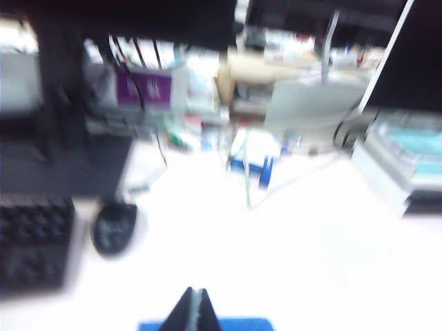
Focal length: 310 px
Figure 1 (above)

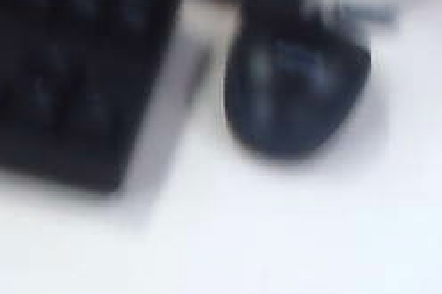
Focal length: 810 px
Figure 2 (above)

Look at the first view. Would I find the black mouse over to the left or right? left
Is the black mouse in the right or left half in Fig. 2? right
